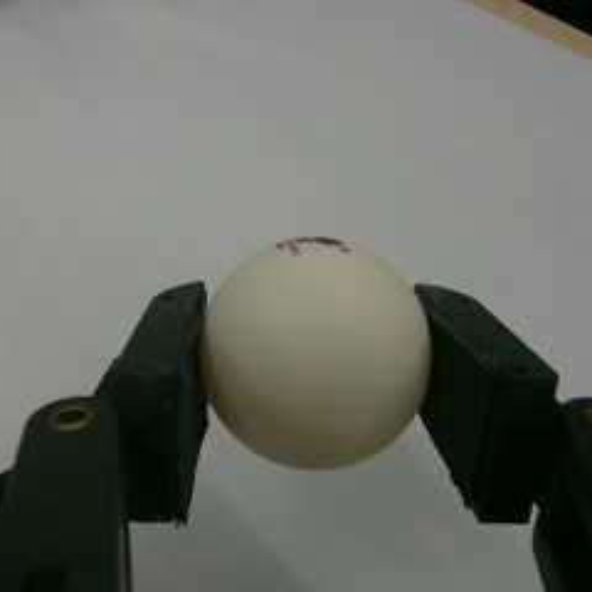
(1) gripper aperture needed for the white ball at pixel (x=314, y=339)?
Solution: Around 36 mm, I'd say.
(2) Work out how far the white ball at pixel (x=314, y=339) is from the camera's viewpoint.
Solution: It's 76 mm away.
